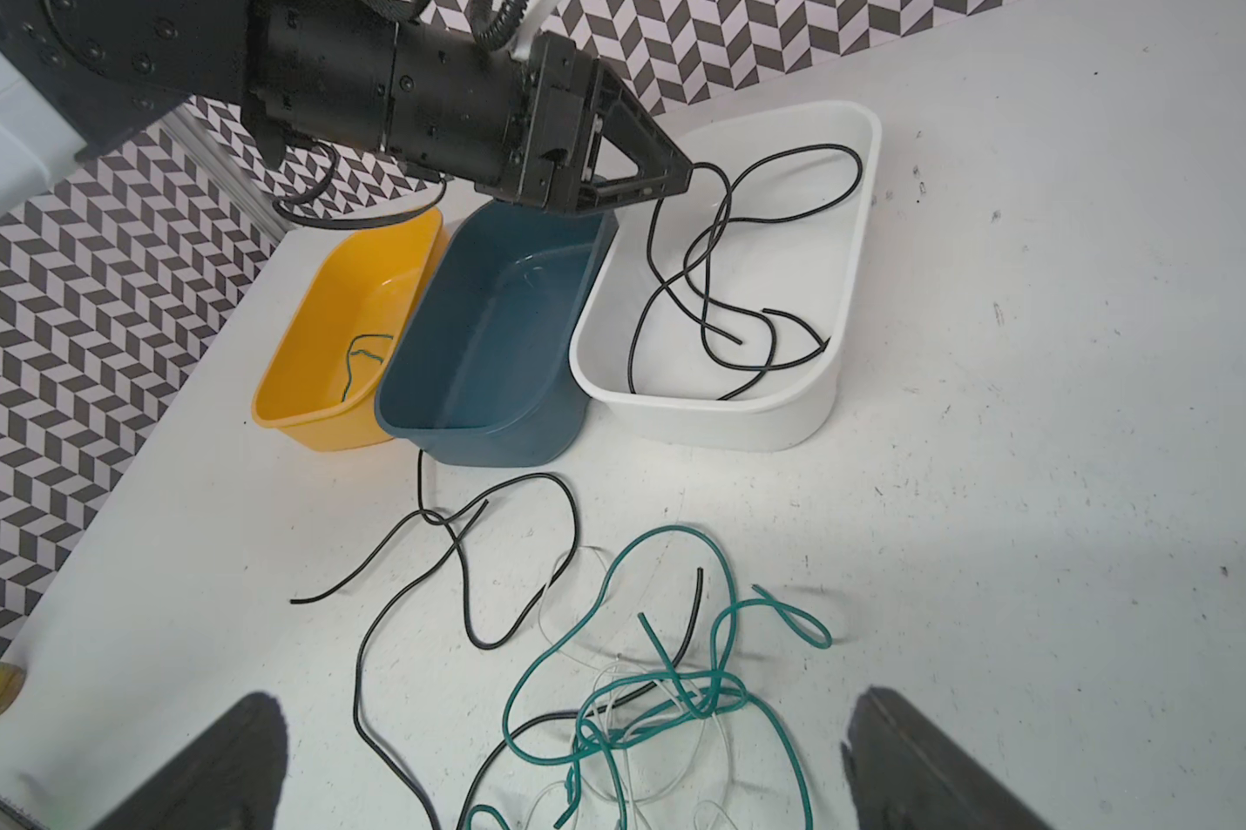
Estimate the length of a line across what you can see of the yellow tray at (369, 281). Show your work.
Actual span ~ 25.3 cm
Opposite edges: (312, 449), (376, 229)
Span in pixels = sqrt((376 - 312)**2 + (449 - 229)**2) = 229 px
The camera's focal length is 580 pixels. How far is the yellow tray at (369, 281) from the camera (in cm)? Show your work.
Distance from the camera = focal length * actual span / span in pixels = 580 * 25.3 / 229 = 64.1 cm
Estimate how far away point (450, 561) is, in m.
0.432
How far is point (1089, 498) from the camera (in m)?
0.253
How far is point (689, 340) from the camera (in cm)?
41.8
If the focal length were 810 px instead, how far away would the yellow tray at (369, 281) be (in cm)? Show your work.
Distance from the camera = focal length * actual span / span in pixels = 810 * 25.3 / 229 = 89.5 cm
